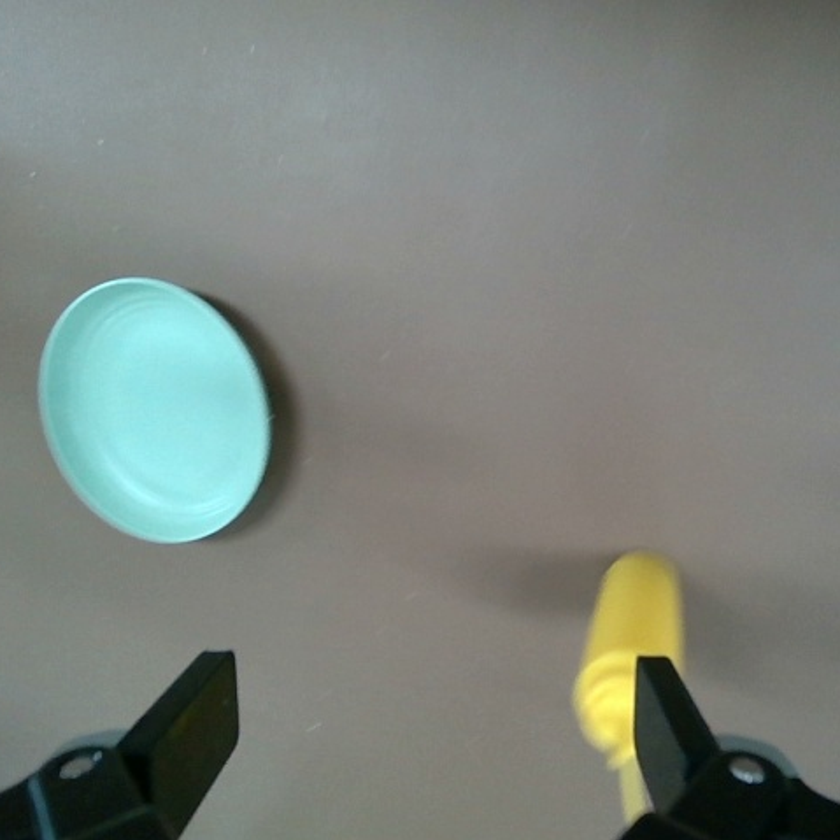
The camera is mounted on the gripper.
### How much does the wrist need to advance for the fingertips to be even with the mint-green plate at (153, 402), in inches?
14.3 in

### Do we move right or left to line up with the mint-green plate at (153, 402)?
left

